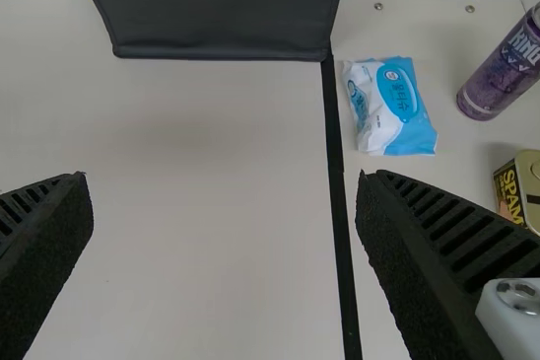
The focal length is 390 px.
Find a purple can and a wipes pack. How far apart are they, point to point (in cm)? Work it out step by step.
Purple can: pixel (512, 64), depth ≈ 41.2 cm
Wipes pack: pixel (391, 107), depth ≈ 44.3 cm
Offset across the image ≈ 12.8 cm
Depth offset = 44.3 - 41.2 = 3.1 cm
Straight-line distance = √(offset across the image² + depth offset²) = √(12.8² + 3.1²) = 13.2 cm
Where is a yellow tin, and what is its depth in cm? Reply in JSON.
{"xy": [532, 189], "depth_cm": 41.6}
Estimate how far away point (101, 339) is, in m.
0.39
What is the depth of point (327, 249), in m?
0.43
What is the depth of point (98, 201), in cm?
44.9
